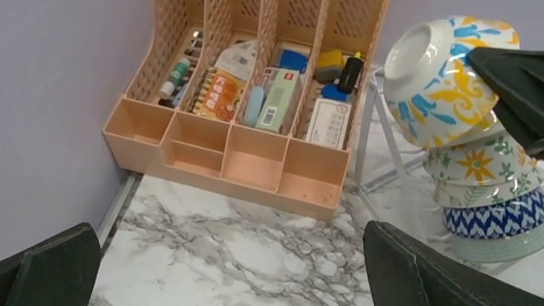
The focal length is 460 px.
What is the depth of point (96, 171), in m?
0.62
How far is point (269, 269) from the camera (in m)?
0.61
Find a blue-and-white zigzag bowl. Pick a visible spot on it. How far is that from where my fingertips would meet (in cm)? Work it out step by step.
Where the fingertips would meet: pixel (231, 231), depth ≈ 14.9 cm
Blue-and-white zigzag bowl: pixel (511, 218), depth ≈ 48.2 cm
Forward = object depth - fingertip depth = 48.2 - 14.9 = 33.3 cm
Right of the fingertips ≈ 28.2 cm
Down from the fingertips ≈ 2.8 cm
Total distance = √(forward² + right² + down²) = √(33.3² + 28.2² + 2.8²) = 43.7 cm
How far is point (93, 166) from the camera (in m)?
0.61
